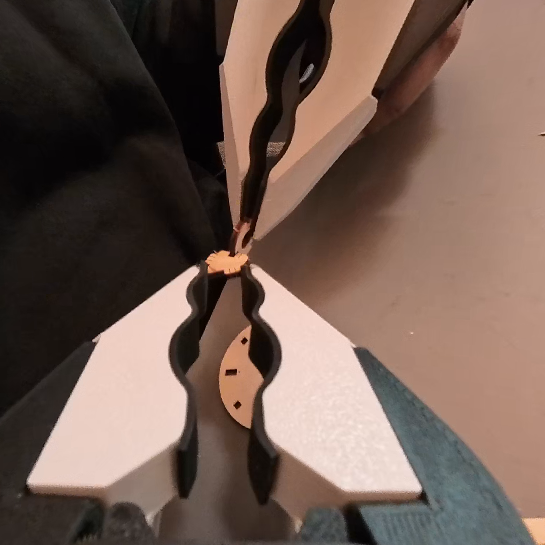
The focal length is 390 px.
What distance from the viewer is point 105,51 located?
0.234 meters

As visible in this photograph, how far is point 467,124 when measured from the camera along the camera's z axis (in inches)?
8.15

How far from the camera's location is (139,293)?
220 millimetres

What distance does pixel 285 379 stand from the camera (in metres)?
0.084

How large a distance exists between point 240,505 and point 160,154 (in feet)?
0.694

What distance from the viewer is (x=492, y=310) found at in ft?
0.506

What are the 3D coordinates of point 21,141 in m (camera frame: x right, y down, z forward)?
(-0.132, -0.068, 0.196)

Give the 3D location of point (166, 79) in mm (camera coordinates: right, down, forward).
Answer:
(-84, -145, 304)

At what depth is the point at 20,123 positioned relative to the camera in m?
0.195

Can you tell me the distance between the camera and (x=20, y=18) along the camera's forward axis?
7.80 inches

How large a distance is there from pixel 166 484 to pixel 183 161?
235mm

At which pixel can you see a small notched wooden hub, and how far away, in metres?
(228, 263), 0.151 metres

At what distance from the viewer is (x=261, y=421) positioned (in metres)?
0.073
